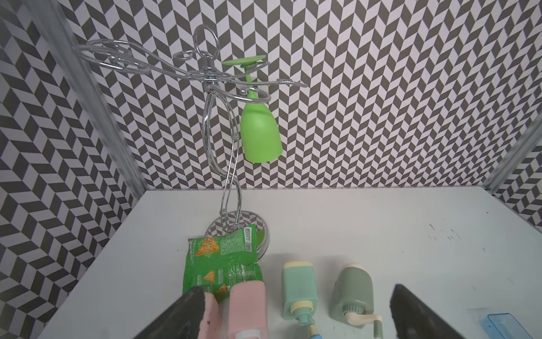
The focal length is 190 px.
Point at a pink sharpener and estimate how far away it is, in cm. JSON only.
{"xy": [248, 304], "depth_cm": 26.9}
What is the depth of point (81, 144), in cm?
40.4
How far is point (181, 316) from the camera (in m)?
0.072
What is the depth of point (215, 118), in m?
0.472
